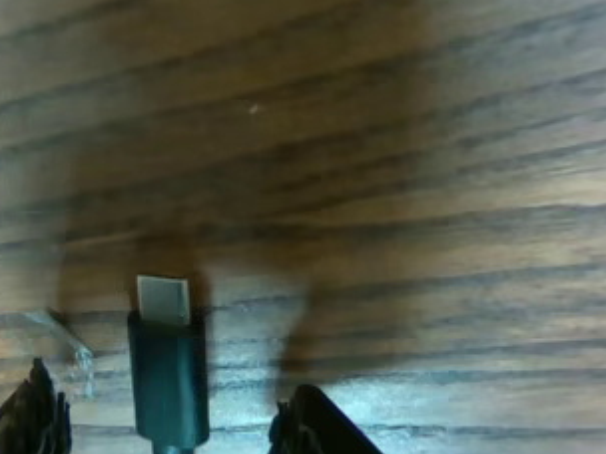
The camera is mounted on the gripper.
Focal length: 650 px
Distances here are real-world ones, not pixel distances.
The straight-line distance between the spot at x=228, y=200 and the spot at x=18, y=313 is 4 cm.
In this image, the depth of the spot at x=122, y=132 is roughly 9 cm.
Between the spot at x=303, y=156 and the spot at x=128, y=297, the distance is 4 cm.
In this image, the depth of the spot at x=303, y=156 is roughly 9 cm.
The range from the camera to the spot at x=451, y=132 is 9 cm.
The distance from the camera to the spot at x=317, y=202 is 9 cm.
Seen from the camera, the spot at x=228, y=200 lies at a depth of 9 cm.
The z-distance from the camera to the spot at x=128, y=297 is 10 cm.
